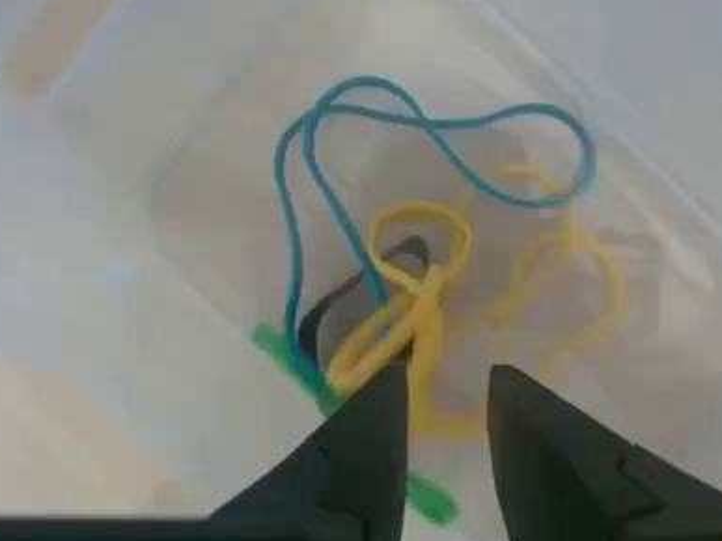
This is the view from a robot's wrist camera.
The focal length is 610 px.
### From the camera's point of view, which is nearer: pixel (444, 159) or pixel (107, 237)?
pixel (444, 159)

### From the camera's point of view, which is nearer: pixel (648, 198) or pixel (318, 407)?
pixel (648, 198)

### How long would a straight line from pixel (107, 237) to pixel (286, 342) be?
about 6.7 centimeters

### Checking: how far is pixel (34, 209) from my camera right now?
about 19.4 centimeters

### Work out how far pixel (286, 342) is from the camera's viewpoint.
about 17.6 centimeters

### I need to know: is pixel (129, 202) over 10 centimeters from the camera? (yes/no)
yes

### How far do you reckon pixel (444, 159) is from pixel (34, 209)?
about 12.9 centimeters

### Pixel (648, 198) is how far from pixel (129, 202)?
about 14.9 centimeters

